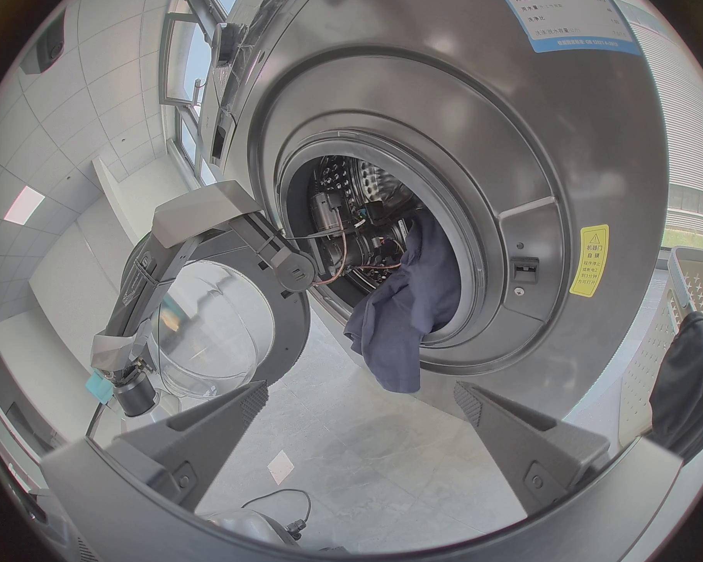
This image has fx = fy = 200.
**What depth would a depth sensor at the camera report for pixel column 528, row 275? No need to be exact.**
I'd say 12 centimetres.

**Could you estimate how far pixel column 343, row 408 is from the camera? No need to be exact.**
I'd say 58 centimetres.

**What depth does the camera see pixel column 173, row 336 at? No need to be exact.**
Around 35 centimetres.

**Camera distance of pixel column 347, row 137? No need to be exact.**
Looks like 15 centimetres.

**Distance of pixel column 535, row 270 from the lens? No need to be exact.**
Maybe 11 centimetres.

